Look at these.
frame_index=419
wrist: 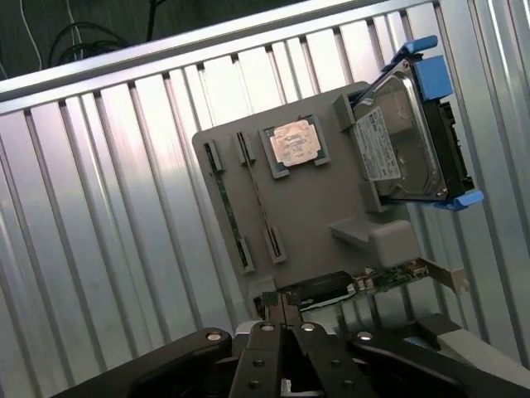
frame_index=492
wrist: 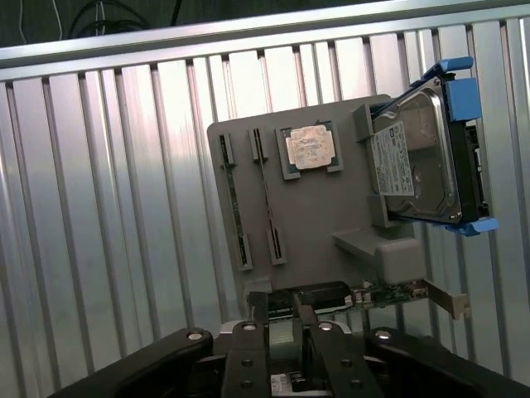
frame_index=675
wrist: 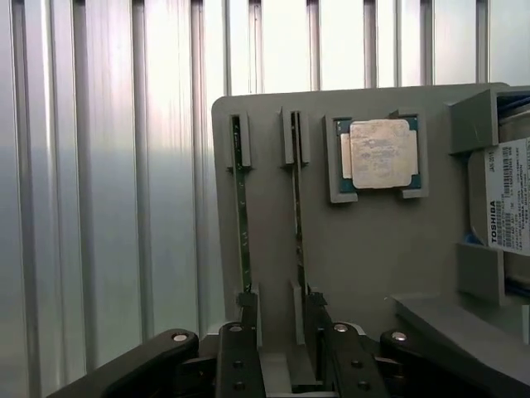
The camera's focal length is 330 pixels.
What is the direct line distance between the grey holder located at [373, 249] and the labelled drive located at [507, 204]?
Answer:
Estimated: 0.080 metres.
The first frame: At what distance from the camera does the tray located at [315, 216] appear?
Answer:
The depth is 0.363 metres.
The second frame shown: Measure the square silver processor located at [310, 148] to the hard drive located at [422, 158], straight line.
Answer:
About 0.125 metres.
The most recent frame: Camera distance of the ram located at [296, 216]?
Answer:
Looks like 0.207 metres.
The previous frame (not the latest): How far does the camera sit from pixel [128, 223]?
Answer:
About 0.363 metres.
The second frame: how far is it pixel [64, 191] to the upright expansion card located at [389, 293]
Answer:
Somewhere around 0.359 metres.
